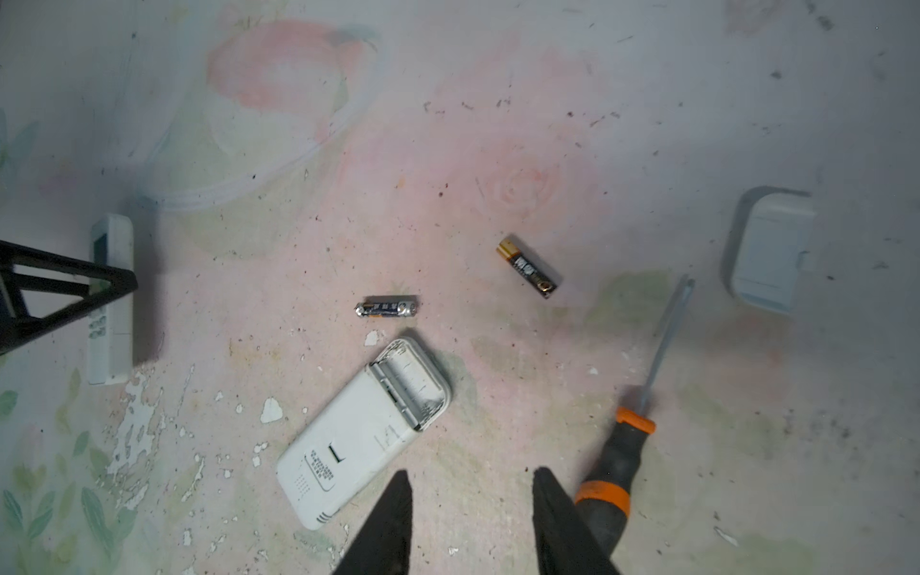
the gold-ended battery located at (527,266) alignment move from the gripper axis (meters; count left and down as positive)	[-0.04, -0.02]
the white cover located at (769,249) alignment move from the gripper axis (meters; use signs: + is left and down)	[-0.16, -0.03]
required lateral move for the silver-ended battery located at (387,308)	left
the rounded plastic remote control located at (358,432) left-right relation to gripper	left
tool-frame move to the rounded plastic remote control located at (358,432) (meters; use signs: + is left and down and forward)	[0.07, 0.08, 0.09]
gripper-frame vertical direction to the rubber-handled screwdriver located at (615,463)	down
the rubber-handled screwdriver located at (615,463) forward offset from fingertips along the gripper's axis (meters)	0.05
